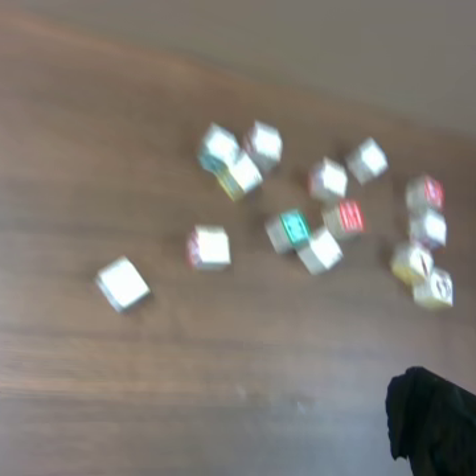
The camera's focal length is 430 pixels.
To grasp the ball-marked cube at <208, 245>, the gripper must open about 4.0 centimetres.
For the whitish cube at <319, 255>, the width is 3.9 centimetres.
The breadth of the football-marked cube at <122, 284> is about 3.6 centimetres.
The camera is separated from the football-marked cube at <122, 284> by 37.6 centimetres.
